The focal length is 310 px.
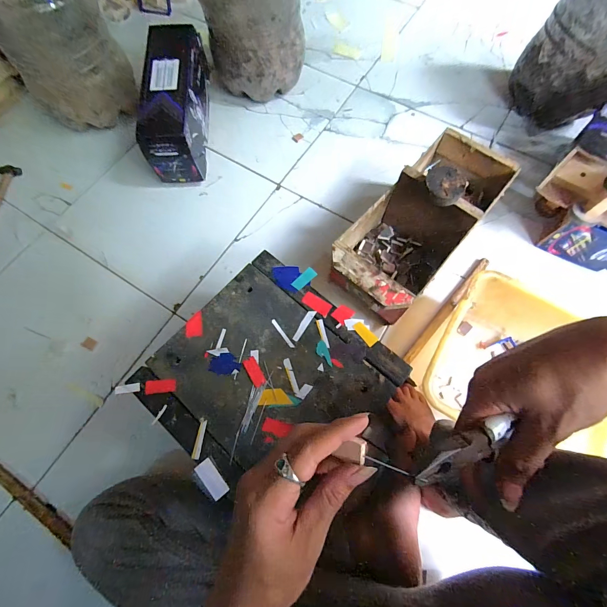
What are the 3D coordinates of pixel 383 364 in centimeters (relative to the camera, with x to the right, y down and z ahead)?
(10.8, 8.2, 42.1)

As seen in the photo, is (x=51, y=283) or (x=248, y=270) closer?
(x=248, y=270)

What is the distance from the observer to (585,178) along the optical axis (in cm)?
54.1

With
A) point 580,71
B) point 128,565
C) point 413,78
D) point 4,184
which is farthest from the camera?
point 413,78

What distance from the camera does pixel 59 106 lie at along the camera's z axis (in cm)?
76.3

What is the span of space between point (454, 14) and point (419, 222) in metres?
0.81

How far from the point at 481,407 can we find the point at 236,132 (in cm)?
82.7

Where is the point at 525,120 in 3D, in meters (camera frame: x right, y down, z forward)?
(0.559, -0.461, 0.781)

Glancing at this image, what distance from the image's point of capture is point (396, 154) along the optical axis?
2.586ft

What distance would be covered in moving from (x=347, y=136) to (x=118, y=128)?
59.7 cm

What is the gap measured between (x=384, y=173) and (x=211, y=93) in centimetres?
49.7

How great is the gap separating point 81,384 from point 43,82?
696mm

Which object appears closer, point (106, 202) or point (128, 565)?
point (128, 565)

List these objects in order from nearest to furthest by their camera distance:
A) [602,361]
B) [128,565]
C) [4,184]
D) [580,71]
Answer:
[602,361], [128,565], [580,71], [4,184]

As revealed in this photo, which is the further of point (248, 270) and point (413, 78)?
point (413, 78)

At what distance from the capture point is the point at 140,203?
0.73 metres

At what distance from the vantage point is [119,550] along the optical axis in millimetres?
413

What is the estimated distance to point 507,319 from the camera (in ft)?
1.97

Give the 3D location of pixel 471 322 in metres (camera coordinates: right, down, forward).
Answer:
(0.342, 0.038, 0.633)

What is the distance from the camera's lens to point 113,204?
728mm

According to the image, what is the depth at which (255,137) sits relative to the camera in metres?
0.80

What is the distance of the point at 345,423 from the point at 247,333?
9.50 inches

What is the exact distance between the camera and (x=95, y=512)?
442 mm
